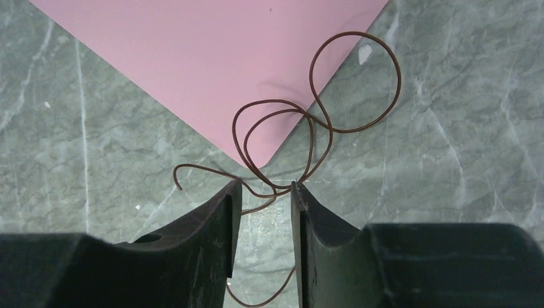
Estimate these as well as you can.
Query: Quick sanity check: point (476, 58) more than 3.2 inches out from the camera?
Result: yes
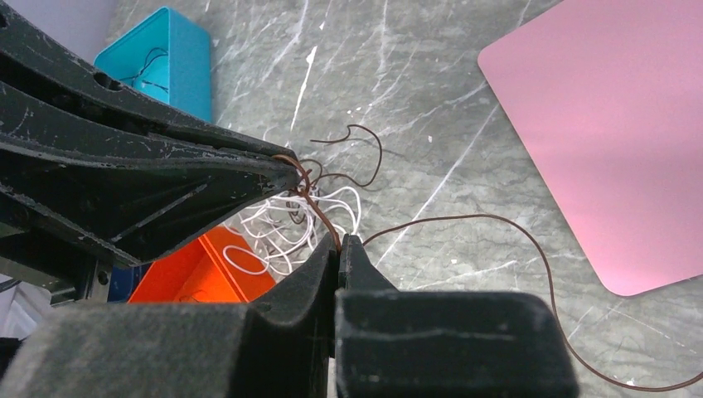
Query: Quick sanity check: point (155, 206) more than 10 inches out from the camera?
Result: no
